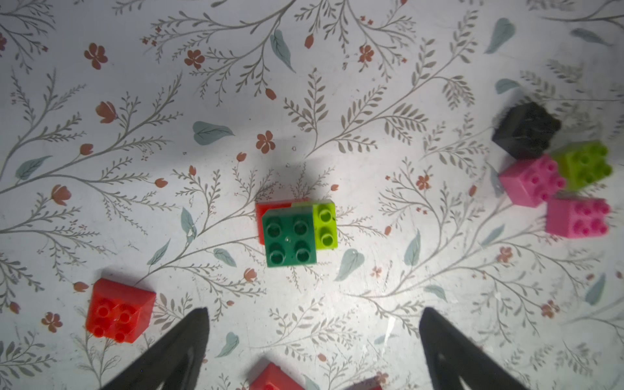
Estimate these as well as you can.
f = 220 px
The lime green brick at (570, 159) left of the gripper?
No

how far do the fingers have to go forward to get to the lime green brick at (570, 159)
12.0 cm

